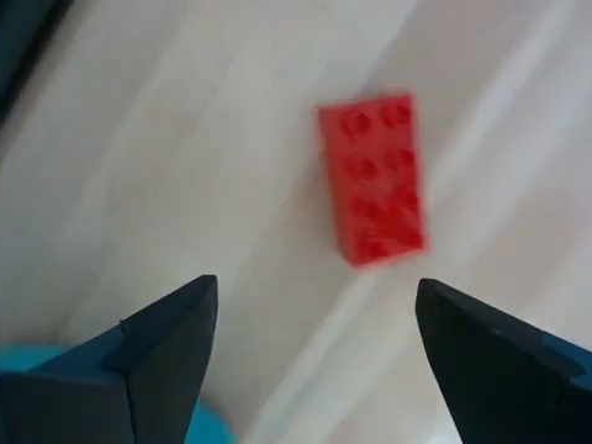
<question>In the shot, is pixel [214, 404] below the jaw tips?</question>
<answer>Yes.</answer>
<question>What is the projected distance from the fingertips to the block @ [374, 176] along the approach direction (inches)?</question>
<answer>Roughly 2.1 in.</answer>
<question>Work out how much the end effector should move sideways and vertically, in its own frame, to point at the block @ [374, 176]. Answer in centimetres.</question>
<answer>Shift 2.5 cm to the right and 2.1 cm up.</answer>
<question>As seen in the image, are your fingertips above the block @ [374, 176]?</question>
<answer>No.</answer>
